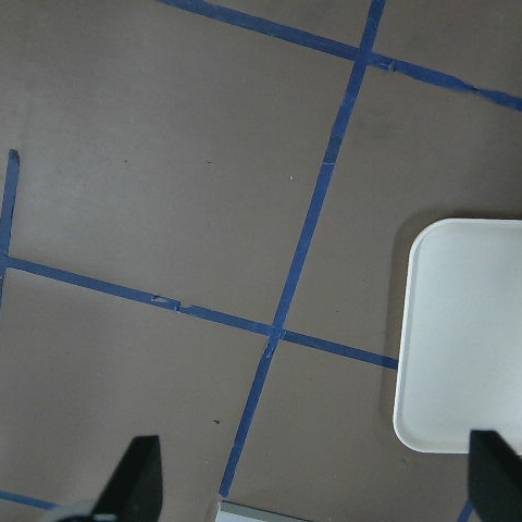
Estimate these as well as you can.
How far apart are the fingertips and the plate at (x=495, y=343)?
34.2 centimetres.
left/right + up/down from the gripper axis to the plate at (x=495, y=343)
18.3 centimetres right, then 4.7 centimetres down.
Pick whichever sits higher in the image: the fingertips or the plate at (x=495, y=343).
The plate at (x=495, y=343).
